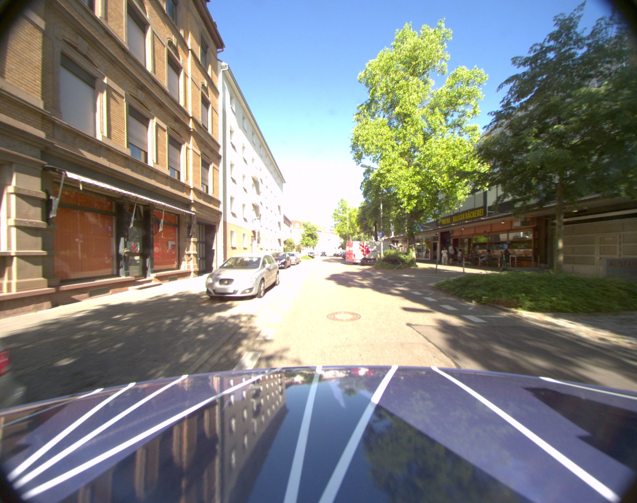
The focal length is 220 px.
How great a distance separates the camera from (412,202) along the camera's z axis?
14.9 metres

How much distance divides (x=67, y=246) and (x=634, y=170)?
15.2 metres

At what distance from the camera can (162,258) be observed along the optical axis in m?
11.1

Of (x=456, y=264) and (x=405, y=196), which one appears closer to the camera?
(x=405, y=196)

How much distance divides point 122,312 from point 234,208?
1386 cm

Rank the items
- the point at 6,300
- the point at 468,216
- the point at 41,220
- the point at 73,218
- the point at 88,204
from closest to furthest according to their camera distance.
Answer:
the point at 6,300, the point at 41,220, the point at 73,218, the point at 88,204, the point at 468,216

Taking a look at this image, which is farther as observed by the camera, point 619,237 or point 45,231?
point 619,237

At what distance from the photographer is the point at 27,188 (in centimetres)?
558

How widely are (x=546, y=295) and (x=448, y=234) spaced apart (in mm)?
22288

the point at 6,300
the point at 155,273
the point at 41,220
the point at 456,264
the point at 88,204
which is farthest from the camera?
the point at 456,264

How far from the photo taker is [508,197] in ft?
23.8

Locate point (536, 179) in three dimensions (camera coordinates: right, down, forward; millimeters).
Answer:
(6753, -2331, 6977)

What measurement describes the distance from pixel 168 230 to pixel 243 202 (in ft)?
33.0

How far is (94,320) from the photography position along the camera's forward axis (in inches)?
213

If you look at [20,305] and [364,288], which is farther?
[364,288]

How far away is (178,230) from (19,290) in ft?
23.2

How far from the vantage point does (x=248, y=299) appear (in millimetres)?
6747

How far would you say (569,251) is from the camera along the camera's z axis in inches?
545

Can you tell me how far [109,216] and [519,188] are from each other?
14670 mm

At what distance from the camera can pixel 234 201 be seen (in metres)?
18.8

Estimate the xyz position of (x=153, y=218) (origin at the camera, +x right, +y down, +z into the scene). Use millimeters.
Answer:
(-7664, -1657, 10335)

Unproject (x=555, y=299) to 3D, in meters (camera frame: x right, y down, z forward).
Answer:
(5.65, 1.09, 5.35)

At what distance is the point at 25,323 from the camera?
525cm
